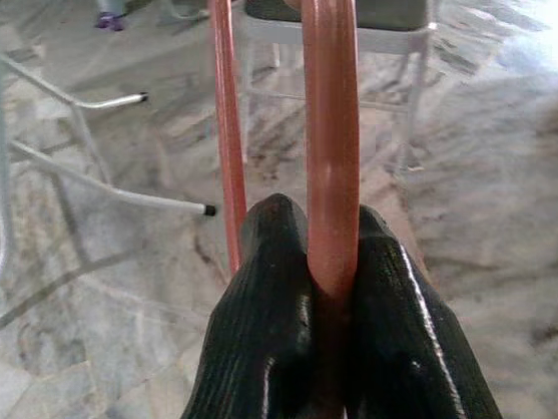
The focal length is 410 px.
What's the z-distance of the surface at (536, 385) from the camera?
74.1 cm
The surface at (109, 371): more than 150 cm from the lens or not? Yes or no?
No
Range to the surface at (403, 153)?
99.2 cm
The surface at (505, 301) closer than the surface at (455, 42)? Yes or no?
Yes
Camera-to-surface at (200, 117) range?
114.3 cm
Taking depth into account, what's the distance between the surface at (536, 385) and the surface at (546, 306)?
16.6 cm
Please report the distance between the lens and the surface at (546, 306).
82.3 cm
